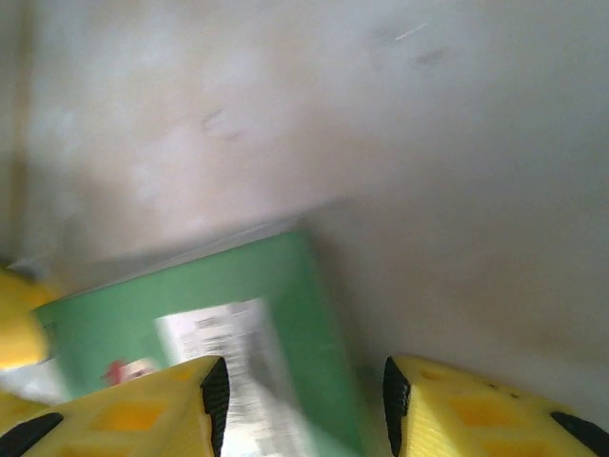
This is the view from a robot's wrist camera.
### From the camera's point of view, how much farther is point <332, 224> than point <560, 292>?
0.9 inches

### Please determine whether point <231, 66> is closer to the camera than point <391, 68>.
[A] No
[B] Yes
A

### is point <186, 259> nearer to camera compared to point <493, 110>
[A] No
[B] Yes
A

